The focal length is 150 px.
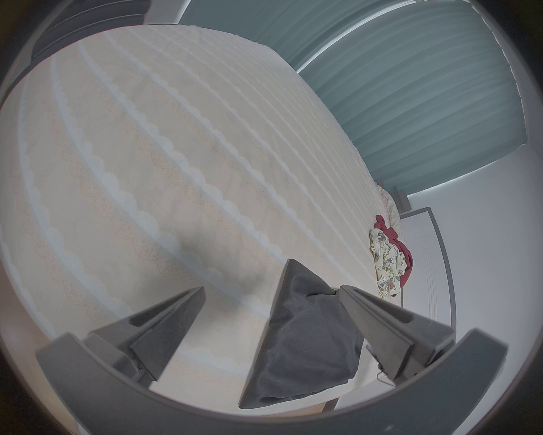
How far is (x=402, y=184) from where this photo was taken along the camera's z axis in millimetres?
1346

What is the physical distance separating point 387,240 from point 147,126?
803 mm

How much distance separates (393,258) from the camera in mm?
520

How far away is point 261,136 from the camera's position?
261 millimetres

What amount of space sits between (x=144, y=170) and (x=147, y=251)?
3.29 inches

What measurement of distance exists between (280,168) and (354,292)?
0.783ft

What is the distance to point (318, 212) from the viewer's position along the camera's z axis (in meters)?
0.309

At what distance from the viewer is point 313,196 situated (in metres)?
0.317

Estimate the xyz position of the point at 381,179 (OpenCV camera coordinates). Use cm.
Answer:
(128.2, -44.7, 142.6)

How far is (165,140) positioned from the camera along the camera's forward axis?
142mm

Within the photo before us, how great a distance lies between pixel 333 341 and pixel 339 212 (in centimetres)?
31.0

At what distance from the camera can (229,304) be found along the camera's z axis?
0.141m

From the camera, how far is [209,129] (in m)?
0.188

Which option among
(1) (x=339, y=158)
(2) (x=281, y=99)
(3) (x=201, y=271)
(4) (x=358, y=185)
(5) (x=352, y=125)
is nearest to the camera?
(3) (x=201, y=271)

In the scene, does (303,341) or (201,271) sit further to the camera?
(303,341)

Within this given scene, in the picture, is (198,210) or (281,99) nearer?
(198,210)

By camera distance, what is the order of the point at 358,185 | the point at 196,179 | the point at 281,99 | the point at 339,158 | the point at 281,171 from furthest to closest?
the point at 358,185, the point at 339,158, the point at 281,99, the point at 281,171, the point at 196,179

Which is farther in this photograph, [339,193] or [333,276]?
[339,193]

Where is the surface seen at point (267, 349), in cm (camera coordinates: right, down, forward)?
(-0.4, 15.2, 13.3)

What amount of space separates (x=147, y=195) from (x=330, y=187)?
0.403 meters

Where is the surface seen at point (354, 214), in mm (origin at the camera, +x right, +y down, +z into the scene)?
(291, -12, 472)

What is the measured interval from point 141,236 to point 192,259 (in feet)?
0.175

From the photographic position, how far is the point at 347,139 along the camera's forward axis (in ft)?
2.968
